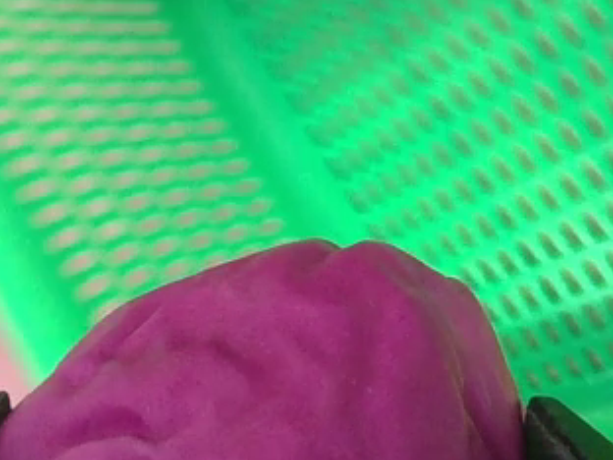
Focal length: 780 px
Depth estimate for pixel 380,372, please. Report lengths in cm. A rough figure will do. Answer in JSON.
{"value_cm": 8}
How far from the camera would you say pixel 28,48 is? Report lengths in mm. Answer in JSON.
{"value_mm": 206}
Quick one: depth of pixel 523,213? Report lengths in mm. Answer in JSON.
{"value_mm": 218}
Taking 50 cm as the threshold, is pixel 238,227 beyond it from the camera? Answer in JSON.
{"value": false}
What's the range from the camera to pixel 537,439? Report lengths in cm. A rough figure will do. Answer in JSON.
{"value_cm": 9}
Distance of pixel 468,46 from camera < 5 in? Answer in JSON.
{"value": false}
